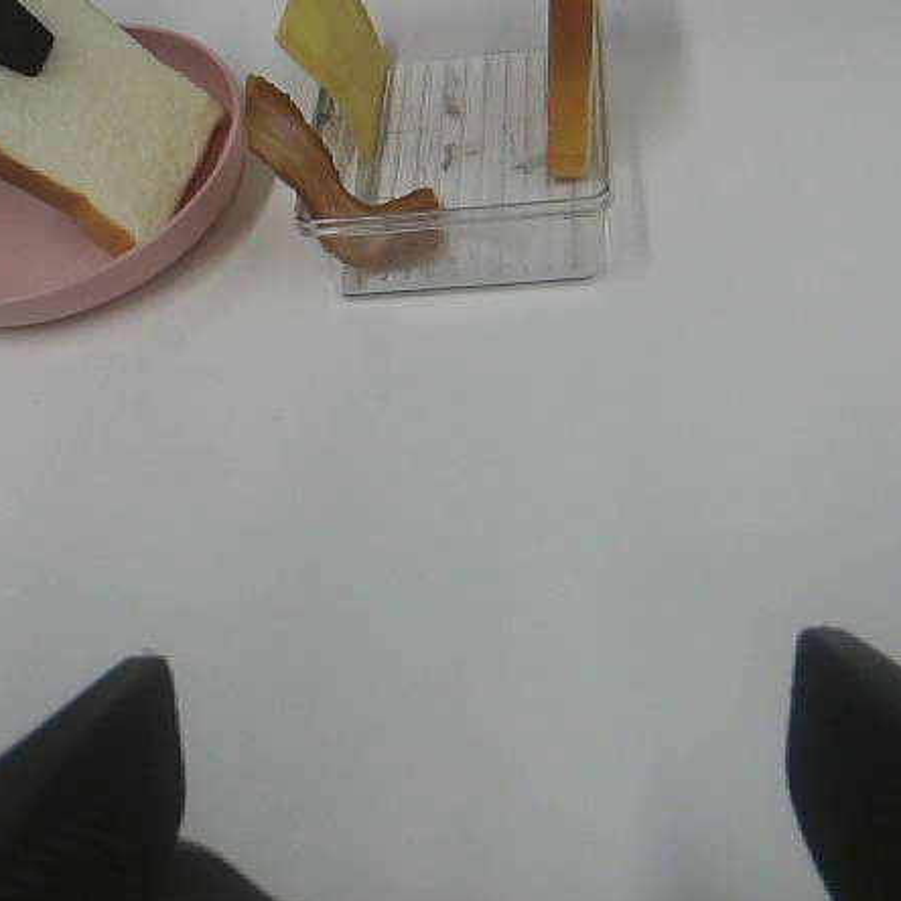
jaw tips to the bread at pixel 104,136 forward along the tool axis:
39.8cm
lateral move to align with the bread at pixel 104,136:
left: 16.0cm
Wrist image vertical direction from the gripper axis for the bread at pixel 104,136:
up
